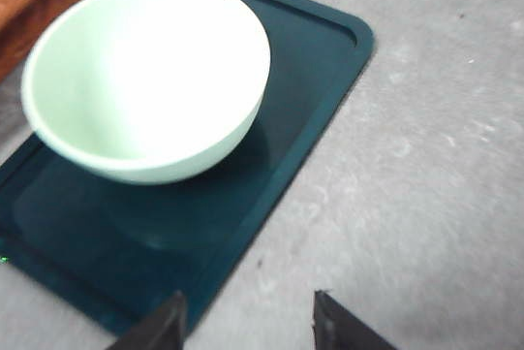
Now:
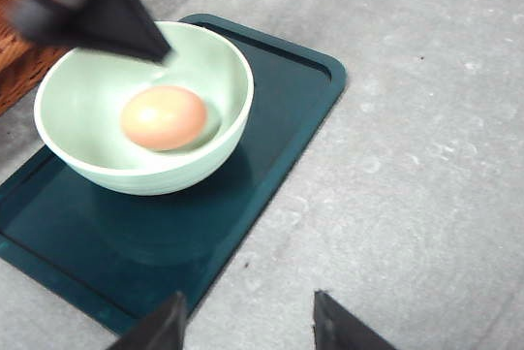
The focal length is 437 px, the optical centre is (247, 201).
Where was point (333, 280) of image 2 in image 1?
[355, 281]
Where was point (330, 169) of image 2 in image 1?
[354, 152]
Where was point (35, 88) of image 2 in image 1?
[24, 62]
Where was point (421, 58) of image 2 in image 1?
[461, 16]
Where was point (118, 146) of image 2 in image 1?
[118, 129]
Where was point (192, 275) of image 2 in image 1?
[201, 276]
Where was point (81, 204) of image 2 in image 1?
[81, 193]
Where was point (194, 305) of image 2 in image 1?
[203, 308]
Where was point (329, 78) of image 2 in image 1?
[354, 42]
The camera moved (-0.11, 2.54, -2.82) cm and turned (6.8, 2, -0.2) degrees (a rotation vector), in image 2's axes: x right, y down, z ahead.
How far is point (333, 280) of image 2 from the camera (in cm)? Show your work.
Match in image 1: (355, 281)
Lens distortion: small
With the camera's turn undone = (355, 281) rotated by (-6.8, -2, 0.2) degrees = (341, 336)
Shift in y = 336 - 280 = 56 px
Pixels from centre = 336 - 201 = 135 px
Depth = (focal length * move down - pixels from centre * move ahead) / shift = (437 * 2.54 - 135 * (-2.82)) / 56 = (1109.98 - (-380.7)) / 56 = 1490.68 / 56 = 26.6 cm
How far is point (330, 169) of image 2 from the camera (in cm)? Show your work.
Match in image 1: (354, 152)
Lens distortion: small
With the camera's turn undone = (354, 152) rotated by (-6.8, -2, 0.2) degrees = (337, 205)
Shift in y = 205 - 169 = 36 px
Pixels from centre = 205 - 201 = 4 px
Depth = (focal length * move down - pixels from centre * move ahead) / shift = (437 * 2.54 - 4 * (-2.82)) / 36 = (1109.98 - (-11.28)) / 36 = 1121.26 / 36 = 31.1 cm
